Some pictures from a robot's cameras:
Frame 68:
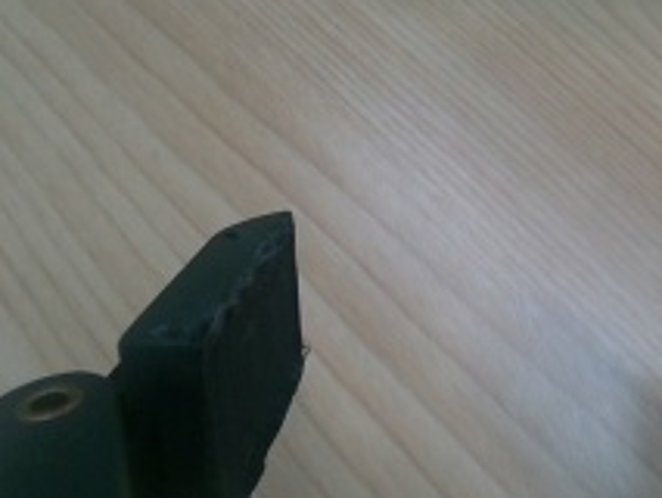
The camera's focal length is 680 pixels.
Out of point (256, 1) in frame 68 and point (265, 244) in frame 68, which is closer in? point (265, 244) in frame 68
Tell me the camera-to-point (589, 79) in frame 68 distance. 160 mm
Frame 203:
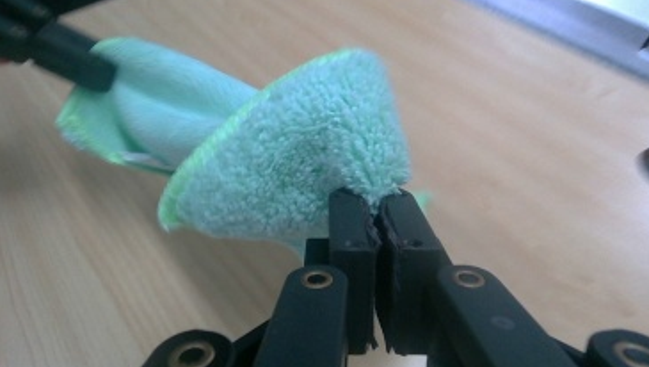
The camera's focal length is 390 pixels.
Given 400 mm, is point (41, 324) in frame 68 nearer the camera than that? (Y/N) Y
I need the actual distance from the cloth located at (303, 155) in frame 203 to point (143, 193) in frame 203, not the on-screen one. 219 mm
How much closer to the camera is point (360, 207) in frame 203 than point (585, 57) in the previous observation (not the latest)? 73 mm
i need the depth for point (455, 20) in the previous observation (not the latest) 180 mm
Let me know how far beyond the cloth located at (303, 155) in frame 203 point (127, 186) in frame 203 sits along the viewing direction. 182 mm
